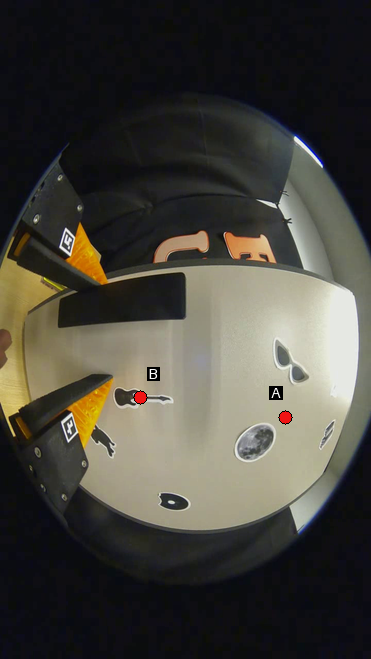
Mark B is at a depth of 13.3cm.
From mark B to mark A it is 15.2cm.
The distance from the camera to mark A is 10.9cm.
